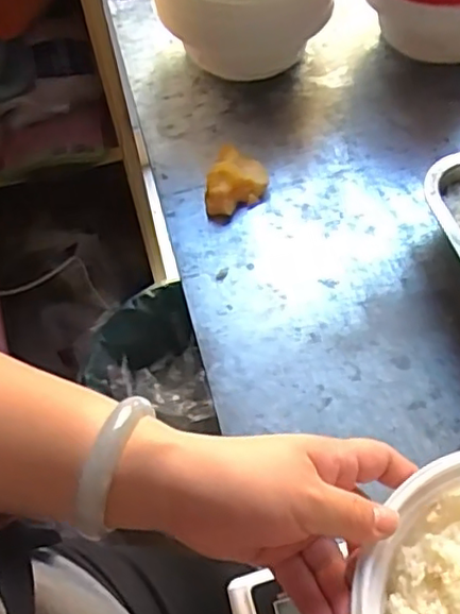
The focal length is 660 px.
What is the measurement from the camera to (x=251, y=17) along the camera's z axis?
1.783 ft

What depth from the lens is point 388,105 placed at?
0.599 meters

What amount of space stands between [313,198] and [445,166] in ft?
0.362

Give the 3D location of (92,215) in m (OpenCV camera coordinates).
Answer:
(-0.192, -0.131, 0.934)

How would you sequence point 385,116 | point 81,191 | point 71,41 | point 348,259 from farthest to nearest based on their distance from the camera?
point 81,191
point 71,41
point 385,116
point 348,259

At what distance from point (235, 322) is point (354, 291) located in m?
0.096

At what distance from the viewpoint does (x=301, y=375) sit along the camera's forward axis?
483 mm

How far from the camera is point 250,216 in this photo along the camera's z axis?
55.4 centimetres

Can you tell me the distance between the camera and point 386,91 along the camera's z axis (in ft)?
1.991

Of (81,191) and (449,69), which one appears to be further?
(81,191)

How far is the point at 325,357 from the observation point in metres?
0.489

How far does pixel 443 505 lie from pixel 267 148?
0.361 m

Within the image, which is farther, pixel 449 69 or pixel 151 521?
pixel 449 69

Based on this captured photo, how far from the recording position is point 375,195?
0.552 meters

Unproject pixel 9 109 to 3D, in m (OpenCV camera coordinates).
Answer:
(-0.220, -0.198, 0.664)

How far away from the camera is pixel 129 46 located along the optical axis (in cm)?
67.5

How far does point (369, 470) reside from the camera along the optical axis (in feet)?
1.120

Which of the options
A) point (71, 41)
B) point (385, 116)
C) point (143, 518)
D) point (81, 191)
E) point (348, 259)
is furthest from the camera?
point (81, 191)

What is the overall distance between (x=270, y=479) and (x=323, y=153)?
35.6 cm

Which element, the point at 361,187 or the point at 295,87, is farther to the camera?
the point at 295,87

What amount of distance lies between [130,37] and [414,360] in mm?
446

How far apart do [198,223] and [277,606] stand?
30.4 centimetres

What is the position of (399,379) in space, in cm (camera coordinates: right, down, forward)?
(12.5, 5.3, 47.4)
